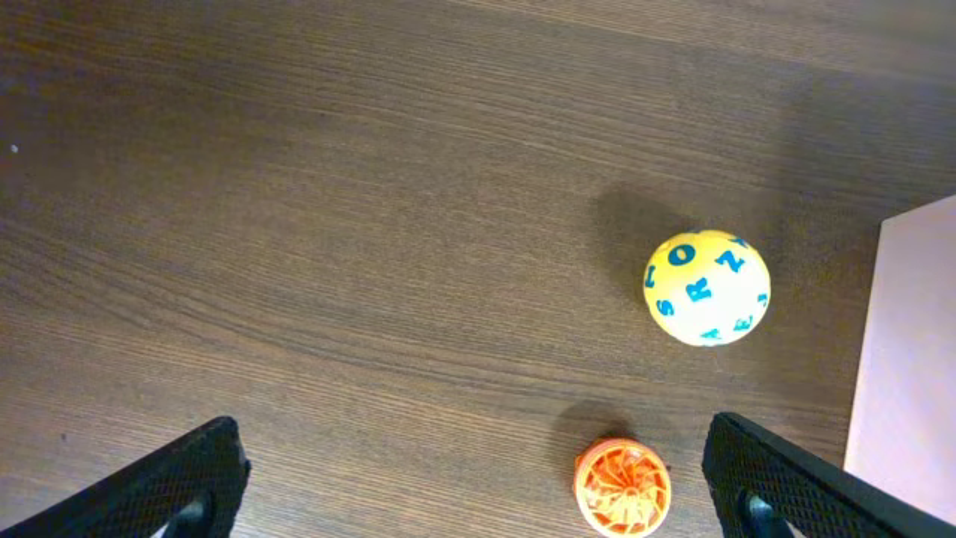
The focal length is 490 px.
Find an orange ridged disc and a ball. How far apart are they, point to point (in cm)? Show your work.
Orange ridged disc: at (622, 480), depth ≈ 26.5 cm
Ball: at (705, 284), depth ≈ 24.9 cm
Difference in the image plane ≈ 11.4 cm
Depth difference = 26.5 - 24.9 = 1.6 cm
Straight-line distance = √(difference in the image plane² + depth difference²) = √(11.4² + 1.6²) = 11.5 cm
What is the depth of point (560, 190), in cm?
32.8
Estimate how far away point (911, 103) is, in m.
0.34
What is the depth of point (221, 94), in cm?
34.8
